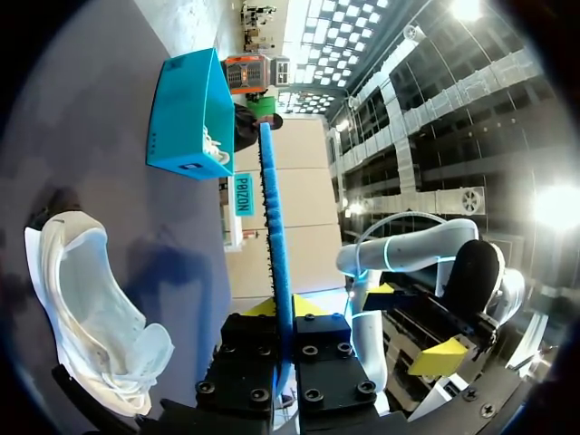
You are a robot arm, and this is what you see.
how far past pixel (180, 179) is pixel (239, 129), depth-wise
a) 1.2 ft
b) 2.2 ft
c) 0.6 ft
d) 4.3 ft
d
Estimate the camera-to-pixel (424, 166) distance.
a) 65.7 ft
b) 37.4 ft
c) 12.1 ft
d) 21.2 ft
c
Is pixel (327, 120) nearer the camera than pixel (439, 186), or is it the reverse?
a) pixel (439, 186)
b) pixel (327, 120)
a
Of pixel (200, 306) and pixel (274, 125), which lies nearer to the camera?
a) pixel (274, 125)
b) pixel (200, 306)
b
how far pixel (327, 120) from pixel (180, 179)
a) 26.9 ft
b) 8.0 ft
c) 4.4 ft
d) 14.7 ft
a
